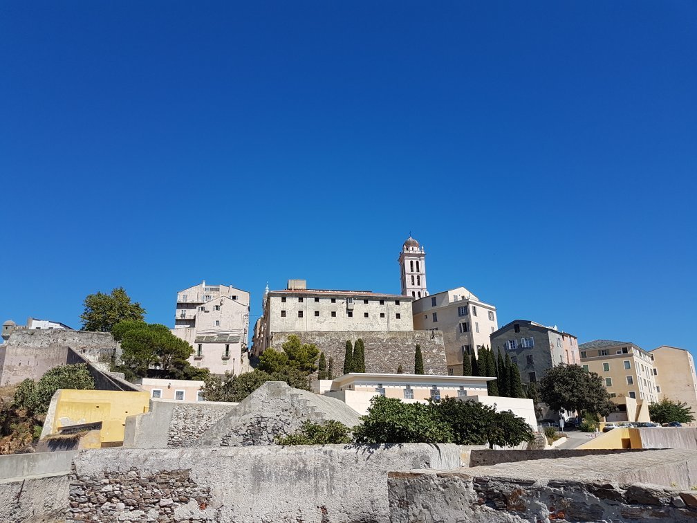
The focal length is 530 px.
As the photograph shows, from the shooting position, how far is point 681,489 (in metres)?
4.54

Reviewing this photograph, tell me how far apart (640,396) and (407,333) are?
2807cm

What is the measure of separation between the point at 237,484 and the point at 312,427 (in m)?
2.70

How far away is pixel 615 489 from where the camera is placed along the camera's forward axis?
465 centimetres

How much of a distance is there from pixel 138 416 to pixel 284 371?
28970 millimetres

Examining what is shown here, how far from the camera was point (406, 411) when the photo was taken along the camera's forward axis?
32.9 ft

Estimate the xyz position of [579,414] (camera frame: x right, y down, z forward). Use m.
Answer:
(21.59, 14.29, 49.91)

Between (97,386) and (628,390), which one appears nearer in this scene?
(97,386)

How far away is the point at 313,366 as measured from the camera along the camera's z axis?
52906mm

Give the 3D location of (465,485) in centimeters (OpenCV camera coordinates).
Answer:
(125, 239, 571)

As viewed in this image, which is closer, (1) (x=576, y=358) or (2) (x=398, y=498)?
(2) (x=398, y=498)

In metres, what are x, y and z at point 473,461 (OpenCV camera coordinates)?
(2.47, 3.95, 10.59)

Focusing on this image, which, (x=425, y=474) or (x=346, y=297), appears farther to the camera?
(x=346, y=297)

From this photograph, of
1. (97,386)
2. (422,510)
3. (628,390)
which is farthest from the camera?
(628,390)

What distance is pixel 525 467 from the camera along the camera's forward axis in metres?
5.98

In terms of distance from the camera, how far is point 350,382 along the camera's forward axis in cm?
3806

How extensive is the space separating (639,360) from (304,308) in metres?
41.0

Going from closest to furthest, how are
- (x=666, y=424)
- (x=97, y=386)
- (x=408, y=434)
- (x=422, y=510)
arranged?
(x=422, y=510)
(x=408, y=434)
(x=97, y=386)
(x=666, y=424)

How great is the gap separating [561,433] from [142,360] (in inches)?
1337

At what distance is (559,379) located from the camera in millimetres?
49969

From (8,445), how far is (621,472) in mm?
29100

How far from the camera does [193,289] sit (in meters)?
71.2

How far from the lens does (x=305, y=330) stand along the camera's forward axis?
60.8 metres
